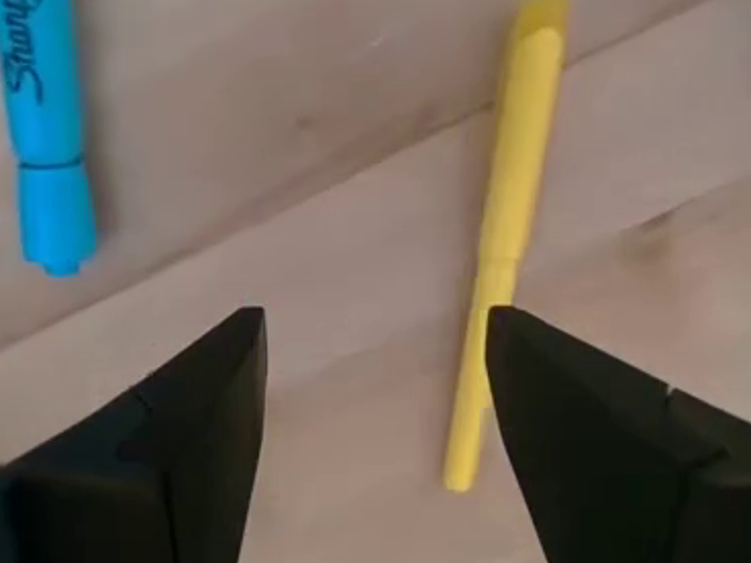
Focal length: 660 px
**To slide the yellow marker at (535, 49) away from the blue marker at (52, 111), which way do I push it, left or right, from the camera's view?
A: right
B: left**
A: right

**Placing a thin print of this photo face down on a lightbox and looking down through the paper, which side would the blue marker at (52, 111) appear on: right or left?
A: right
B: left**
A: right

